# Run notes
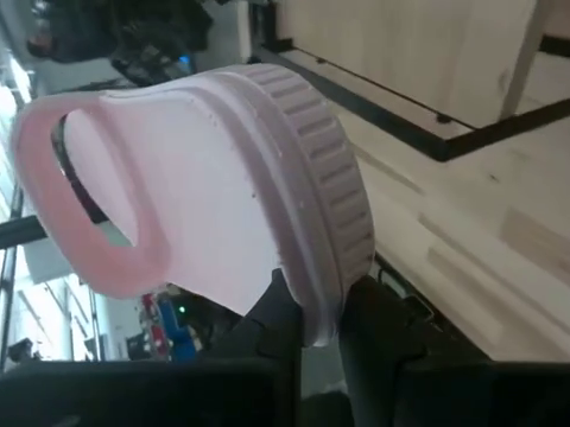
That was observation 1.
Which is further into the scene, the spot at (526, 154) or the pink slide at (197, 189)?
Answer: The spot at (526, 154).
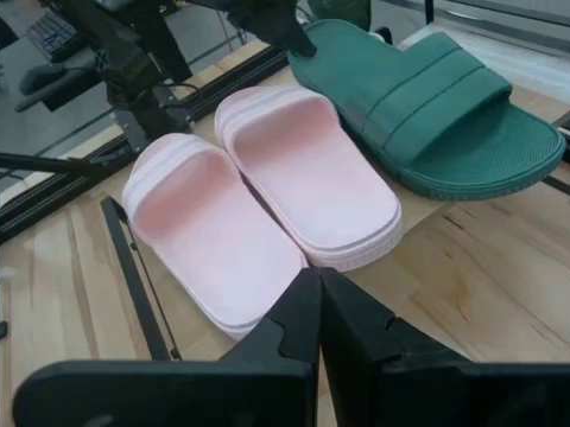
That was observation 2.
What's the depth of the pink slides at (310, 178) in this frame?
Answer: 11.9 inches.
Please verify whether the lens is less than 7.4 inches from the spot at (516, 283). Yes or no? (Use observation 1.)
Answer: No.
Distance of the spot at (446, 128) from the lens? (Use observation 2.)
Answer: 10.5 inches.
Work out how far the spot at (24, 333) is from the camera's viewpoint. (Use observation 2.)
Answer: 21.0 inches.
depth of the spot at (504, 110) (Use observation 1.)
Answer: 6.7 inches.
